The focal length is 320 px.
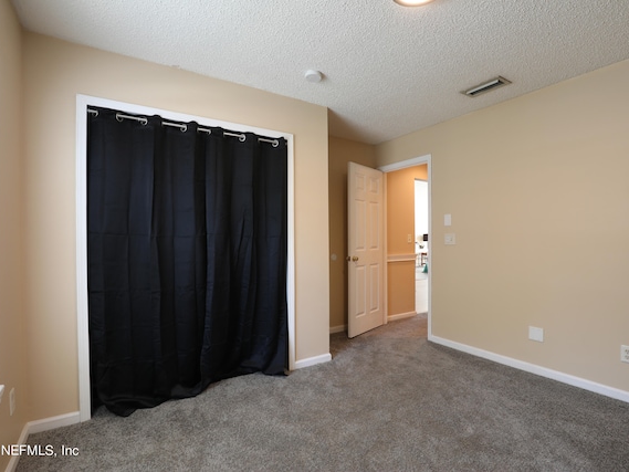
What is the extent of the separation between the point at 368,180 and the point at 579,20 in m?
2.33

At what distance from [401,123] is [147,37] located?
2.53 meters

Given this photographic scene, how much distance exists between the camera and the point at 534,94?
9.00 feet

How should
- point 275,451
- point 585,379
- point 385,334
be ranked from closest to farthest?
point 275,451, point 585,379, point 385,334

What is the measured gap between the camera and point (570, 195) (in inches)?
100

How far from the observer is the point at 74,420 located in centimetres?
196

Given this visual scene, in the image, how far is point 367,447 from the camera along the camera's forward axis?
1.78 meters

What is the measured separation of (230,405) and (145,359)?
26.3 inches

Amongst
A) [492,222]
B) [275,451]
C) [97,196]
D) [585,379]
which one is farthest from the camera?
[492,222]

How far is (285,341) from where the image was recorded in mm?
2731

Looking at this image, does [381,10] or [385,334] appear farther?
[385,334]

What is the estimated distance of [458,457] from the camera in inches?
66.7

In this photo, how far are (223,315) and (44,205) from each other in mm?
1372

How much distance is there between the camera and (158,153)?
7.36 ft

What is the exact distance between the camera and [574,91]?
251 centimetres

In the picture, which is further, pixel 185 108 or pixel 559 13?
pixel 185 108

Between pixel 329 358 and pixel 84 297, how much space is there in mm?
2070

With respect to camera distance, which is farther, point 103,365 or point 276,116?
point 276,116

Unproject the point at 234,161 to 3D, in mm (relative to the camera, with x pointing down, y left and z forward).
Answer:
(-606, 653, 2574)

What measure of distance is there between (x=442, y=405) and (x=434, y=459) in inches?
23.5

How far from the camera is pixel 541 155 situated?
2723 millimetres

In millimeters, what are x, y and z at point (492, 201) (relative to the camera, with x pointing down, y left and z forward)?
(-330, -1715, 3066)

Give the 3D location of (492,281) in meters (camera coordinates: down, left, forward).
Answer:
(0.44, -1.71, 3.06)
